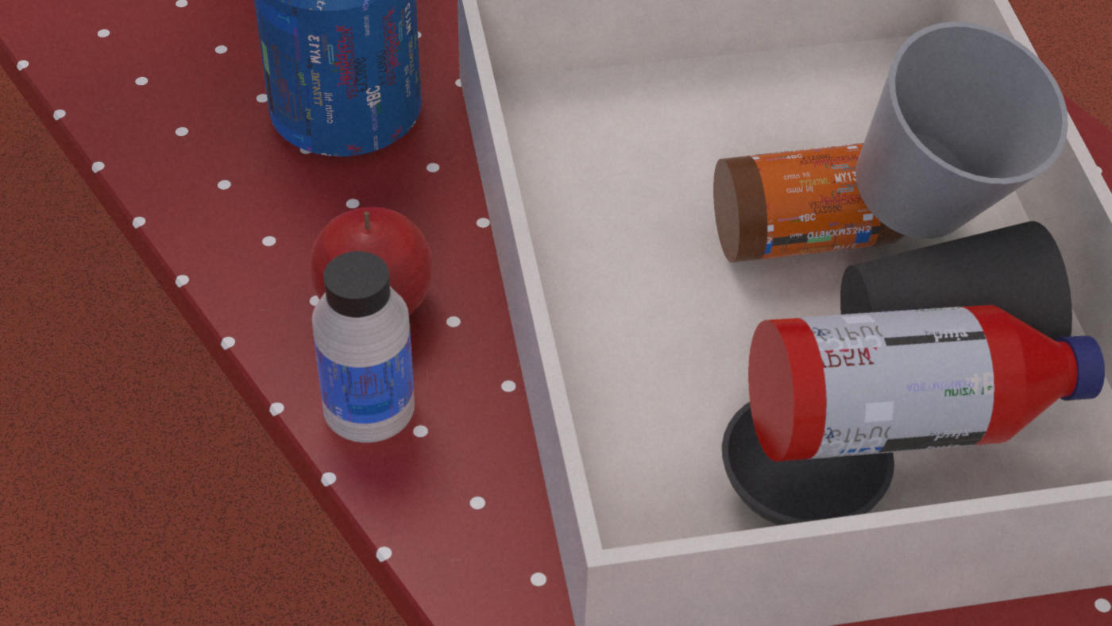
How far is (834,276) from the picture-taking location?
38.01 inches

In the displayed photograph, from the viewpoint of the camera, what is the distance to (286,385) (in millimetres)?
913

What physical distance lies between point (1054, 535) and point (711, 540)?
6.26 inches

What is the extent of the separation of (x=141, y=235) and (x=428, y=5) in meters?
0.25

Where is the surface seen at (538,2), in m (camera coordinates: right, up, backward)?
(-0.010, 0.176, -1.030)

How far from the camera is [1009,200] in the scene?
3.300 ft

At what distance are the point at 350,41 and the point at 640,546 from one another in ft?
1.12

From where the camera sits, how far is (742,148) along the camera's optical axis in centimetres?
103.0

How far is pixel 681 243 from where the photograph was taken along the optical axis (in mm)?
980

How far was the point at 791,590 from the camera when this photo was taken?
2.613 feet

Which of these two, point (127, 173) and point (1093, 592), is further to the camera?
point (127, 173)

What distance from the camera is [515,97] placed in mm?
1056

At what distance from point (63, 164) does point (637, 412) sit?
1.24m

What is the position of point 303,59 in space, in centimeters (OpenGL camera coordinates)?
(-13.5, 13.5, -96.7)

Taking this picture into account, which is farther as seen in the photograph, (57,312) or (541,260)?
(57,312)

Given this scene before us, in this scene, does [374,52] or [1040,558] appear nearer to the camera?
[1040,558]

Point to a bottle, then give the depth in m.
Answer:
(793, 204), 0.934 m

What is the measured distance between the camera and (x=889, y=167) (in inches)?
34.85
